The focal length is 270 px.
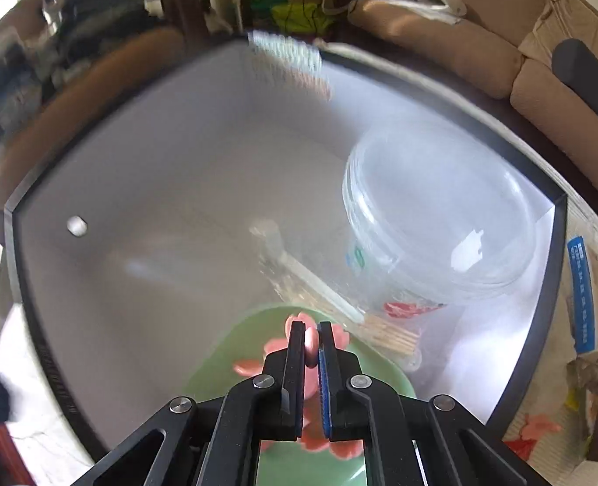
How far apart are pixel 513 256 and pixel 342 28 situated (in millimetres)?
1075

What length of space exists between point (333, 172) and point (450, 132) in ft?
0.450

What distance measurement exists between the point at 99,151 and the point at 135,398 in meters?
0.221

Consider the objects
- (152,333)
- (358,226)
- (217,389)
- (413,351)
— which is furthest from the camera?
(152,333)

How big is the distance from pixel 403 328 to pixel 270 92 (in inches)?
10.40

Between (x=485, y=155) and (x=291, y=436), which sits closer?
(x=291, y=436)

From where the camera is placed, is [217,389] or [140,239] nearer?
[217,389]

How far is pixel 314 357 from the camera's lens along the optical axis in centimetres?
10.7

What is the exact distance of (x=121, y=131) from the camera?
196mm

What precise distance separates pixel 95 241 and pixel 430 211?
1.003ft

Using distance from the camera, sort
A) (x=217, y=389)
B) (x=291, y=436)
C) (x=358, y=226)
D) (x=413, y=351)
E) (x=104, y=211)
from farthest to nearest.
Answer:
1. (x=104, y=211)
2. (x=413, y=351)
3. (x=217, y=389)
4. (x=358, y=226)
5. (x=291, y=436)

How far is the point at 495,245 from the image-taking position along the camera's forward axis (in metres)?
0.108

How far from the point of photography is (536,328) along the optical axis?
8.7 centimetres

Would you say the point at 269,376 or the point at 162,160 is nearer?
the point at 269,376

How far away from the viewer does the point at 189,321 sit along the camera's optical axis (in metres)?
0.203

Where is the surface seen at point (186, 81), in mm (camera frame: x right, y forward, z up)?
(-112, 216, 161)

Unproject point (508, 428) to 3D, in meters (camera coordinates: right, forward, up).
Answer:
(0.084, 0.064, -0.074)

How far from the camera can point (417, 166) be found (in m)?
0.128

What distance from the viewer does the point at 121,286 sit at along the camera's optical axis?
0.219 meters

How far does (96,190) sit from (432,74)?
3.017 feet

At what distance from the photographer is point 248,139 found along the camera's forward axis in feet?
0.961

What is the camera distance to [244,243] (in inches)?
9.14

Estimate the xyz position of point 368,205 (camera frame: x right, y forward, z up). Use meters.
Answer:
(0.029, 0.111, 0.016)
